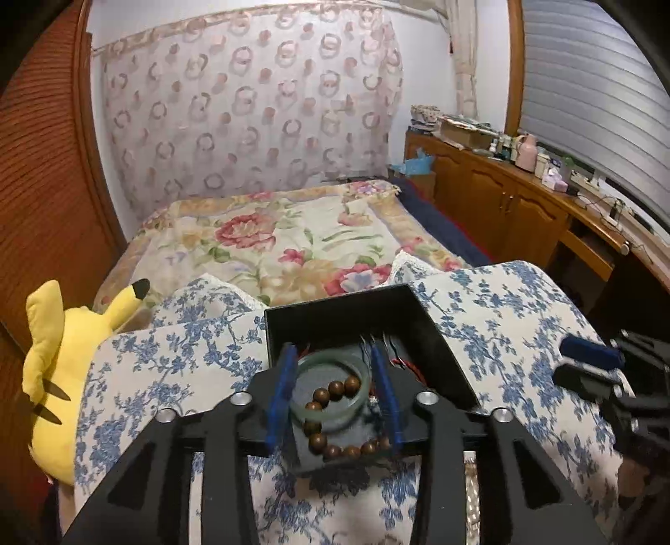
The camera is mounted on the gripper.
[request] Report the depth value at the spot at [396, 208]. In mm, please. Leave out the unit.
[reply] 1126
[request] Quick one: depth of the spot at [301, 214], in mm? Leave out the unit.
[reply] 1090
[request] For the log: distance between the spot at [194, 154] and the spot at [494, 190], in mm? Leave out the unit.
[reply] 2034
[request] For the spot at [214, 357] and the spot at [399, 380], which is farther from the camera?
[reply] spot at [214, 357]
